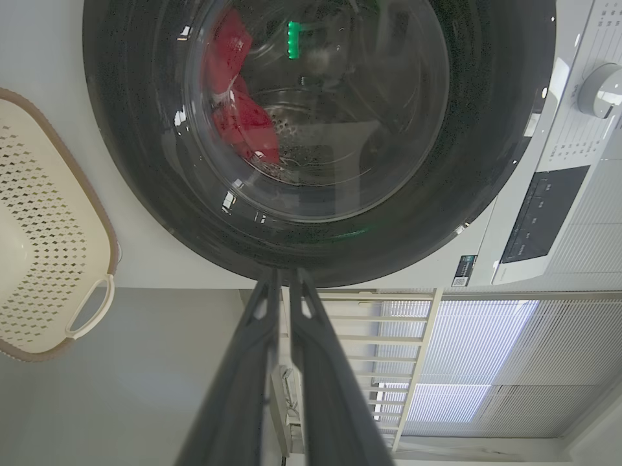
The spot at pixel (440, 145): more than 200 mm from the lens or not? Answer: yep
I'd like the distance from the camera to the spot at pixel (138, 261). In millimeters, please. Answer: 512 mm
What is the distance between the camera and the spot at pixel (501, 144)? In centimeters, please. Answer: 32.9 cm
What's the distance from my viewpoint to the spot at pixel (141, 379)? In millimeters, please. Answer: 755 mm
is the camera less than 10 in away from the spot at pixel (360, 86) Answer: nope
